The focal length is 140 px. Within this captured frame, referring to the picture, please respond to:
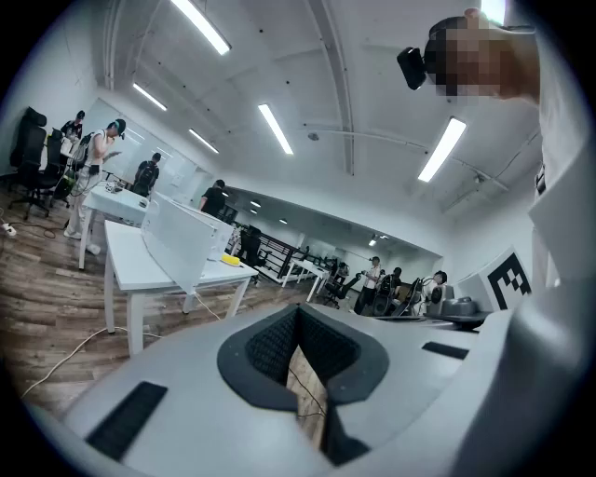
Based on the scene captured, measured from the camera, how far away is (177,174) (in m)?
3.98

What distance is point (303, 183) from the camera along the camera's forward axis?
3951 mm

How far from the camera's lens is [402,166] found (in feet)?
8.01

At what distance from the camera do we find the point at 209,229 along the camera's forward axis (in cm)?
39.3

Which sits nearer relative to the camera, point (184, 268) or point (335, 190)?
point (184, 268)

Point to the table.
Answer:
[136,271]

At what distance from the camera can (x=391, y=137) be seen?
78.13 inches

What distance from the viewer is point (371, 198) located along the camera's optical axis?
325.2cm

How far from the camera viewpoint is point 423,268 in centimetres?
351.4

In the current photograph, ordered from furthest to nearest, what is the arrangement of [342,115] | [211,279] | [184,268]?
1. [342,115]
2. [211,279]
3. [184,268]

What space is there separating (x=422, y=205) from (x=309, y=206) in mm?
2934

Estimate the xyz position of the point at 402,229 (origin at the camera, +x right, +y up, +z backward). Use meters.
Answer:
(2.534, 0.166, -2.913)

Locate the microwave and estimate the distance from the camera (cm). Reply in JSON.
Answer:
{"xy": [196, 233], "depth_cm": 40.3}

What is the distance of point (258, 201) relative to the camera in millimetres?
5787

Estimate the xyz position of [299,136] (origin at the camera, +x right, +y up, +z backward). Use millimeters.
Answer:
(63, 2561, -3156)

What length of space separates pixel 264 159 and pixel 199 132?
2786mm

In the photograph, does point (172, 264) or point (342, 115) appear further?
point (342, 115)

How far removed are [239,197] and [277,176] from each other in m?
2.70

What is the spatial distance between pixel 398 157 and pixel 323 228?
11.092ft
